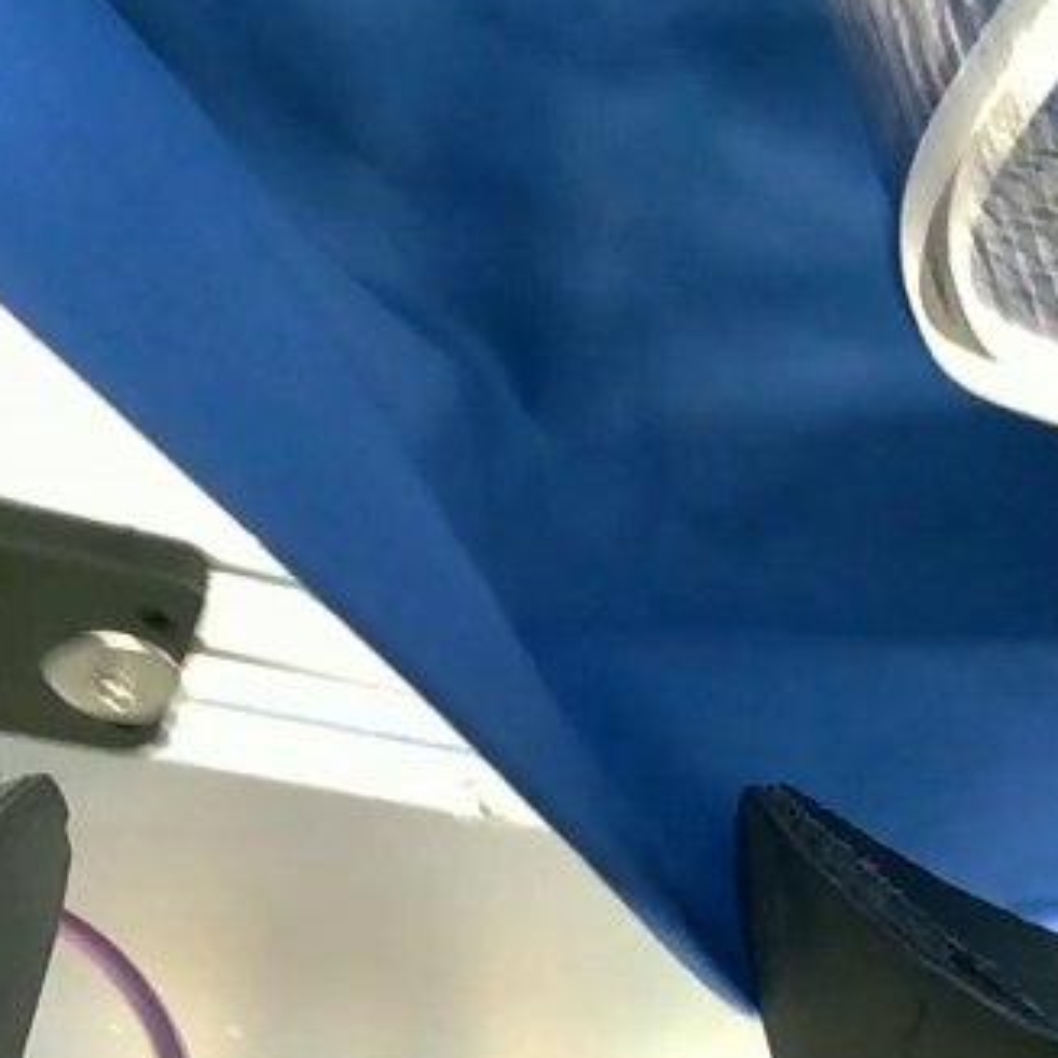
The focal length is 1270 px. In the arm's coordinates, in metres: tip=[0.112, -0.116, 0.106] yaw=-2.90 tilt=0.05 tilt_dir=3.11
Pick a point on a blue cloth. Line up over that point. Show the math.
Blue cloth: at (441, 195)
Going straight down, the gripper lands at: (400, 363)
Offset right in the image ≈ 0.006 m
Offset up in the image ≈ 0.021 m
Image right, in the arm's axes = (cos(yaw), sin(yaw)) = (cos(-2.90), sin(-2.90)) = (-0.971, -0.239)
Image up, in the arm's axes = (-sin(yaw), cos(yaw)) = (0.239, -0.971)
Move = offset right · image right + offset up · image up = 0.006 · (-0.971, -0.239) + 0.021 · (0.239, -0.971) = (-0.001, -0.022) m
New position = tip + move = (0.112, -0.116) + (-0.001, -0.022) = (0.111, -0.138) m
Distance to move = √((-0.001)² + (-0.022)²) = 0.022 m
Lined up before moving (within 0.02 m)? 0.022 ≥ 0.02, so no
